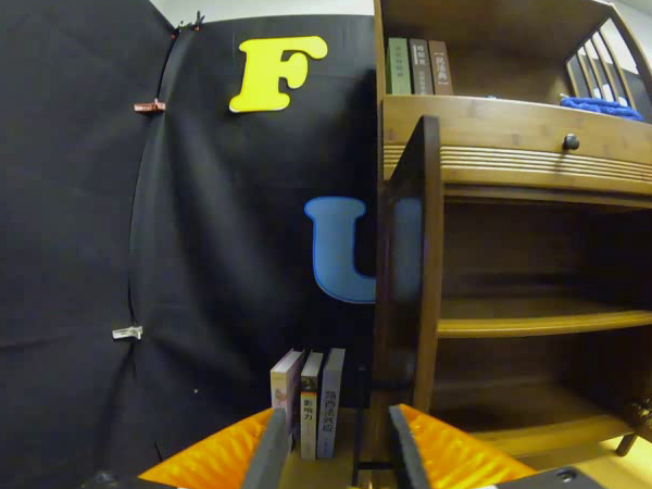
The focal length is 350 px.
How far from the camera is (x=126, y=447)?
0.71 m

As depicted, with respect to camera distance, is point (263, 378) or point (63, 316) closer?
point (63, 316)

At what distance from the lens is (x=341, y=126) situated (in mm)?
919

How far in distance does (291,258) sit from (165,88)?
2.419ft

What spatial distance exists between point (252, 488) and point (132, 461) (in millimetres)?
1059

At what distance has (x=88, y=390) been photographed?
0.63m

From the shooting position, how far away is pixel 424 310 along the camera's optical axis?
0.19m

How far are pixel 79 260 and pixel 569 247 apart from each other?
46.65 inches

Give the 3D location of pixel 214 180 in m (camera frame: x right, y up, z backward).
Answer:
(-0.317, 0.205, -0.937)

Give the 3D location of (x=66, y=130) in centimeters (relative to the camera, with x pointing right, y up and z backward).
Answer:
(-57.8, 28.7, -57.5)

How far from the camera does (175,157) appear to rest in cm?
92.7

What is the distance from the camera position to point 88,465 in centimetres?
54.1

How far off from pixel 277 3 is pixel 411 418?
1.43 meters

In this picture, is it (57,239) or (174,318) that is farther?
(174,318)

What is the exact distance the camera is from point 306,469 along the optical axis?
582 millimetres

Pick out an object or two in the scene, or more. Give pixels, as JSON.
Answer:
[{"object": "wooden floor", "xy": [621, 486]}]

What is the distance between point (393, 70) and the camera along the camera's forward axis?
688 millimetres

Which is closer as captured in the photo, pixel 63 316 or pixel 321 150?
pixel 63 316
